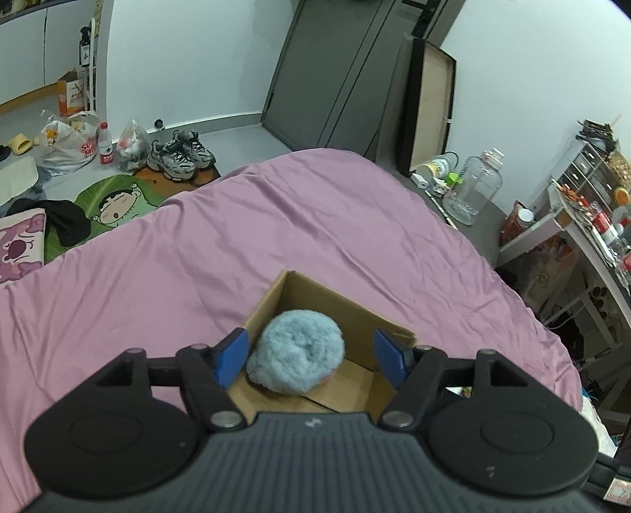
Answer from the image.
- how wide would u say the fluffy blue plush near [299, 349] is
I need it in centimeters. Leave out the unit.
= 7.5
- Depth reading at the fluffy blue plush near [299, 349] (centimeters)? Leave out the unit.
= 26.4
